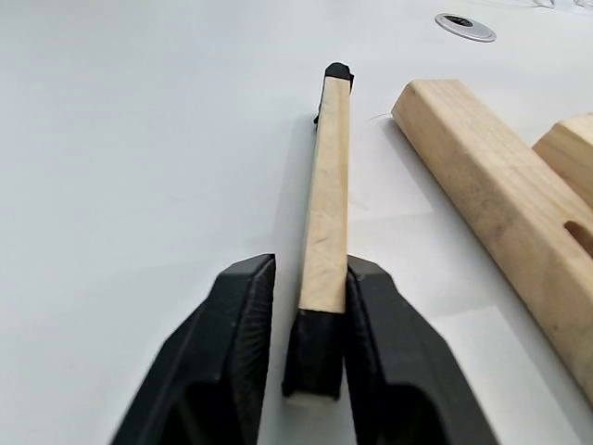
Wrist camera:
Operator: By what amount is point x=433, y=35 deeper than the thin crossbar located at x=329, y=184?
1) 1.5 in 2) 3.1 in 3) 13.3 in 4) 6.4 in
Robot: 4
Operator: How long would a straight line from the thin crossbar located at x=329, y=184 to point x=384, y=315 be?
1) 2.1 in 2) 1.4 in
Robot: 1
Operator: Depth to point x=449, y=350, please.
1) 1.2 in 2) 2.4 in 3) 1.7 in
Robot: 2
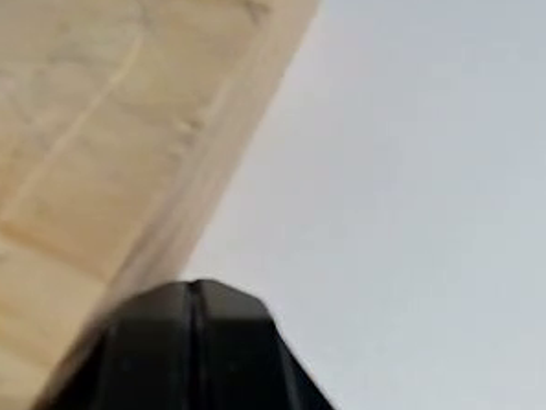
Operator: How long would a straight line from point x=239, y=199 to point x=473, y=326 be?
1) 2.1 in 2) 1.4 in
Robot: 1
Operator: Depth to point x=26, y=188, please.
1) 2.1 in 2) 9.2 in 3) 3.4 in 4) 5.6 in
Robot: 3
